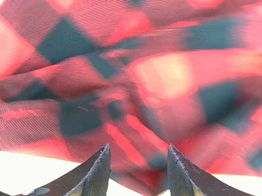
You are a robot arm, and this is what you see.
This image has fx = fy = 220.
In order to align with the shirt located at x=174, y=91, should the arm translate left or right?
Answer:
Right for the shirt located at x=174, y=91.
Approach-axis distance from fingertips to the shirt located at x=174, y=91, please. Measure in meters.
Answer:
0.056 m.
